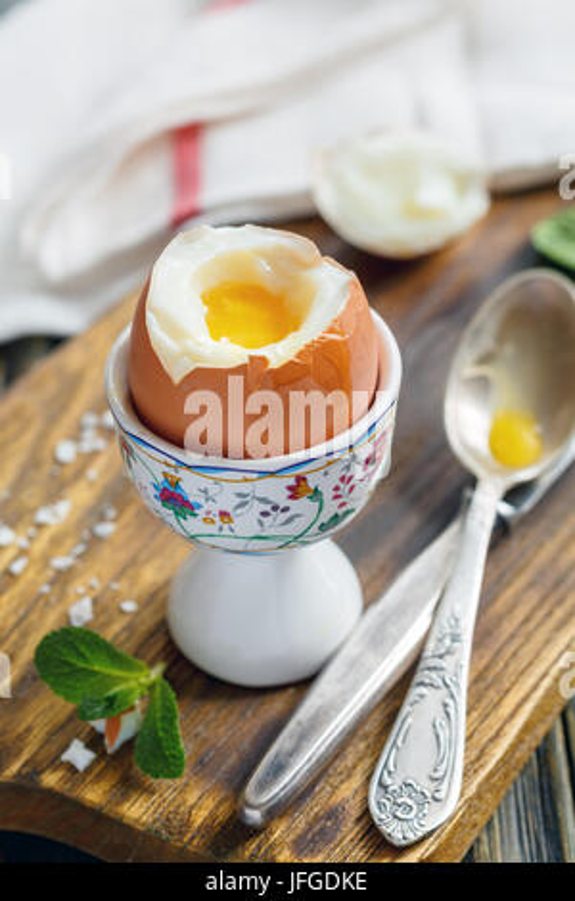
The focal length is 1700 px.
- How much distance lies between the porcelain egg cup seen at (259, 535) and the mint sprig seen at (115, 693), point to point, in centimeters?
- Straight line: 4.2cm.
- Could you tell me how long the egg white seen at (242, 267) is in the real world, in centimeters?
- Somewhere around 3.4cm.
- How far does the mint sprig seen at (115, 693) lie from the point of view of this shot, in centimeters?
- 30.2cm or so.
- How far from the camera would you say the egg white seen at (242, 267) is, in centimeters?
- It's about 28.4cm away.
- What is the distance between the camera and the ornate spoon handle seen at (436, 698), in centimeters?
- That's 30.4cm.
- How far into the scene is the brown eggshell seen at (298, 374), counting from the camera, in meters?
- It's 0.271m away.
